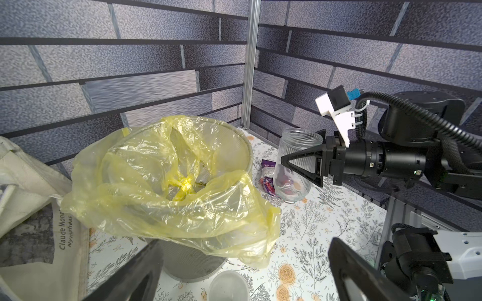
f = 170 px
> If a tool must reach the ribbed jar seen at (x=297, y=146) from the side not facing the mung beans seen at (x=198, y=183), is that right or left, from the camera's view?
right
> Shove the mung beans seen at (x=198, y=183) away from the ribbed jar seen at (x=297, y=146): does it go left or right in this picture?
left
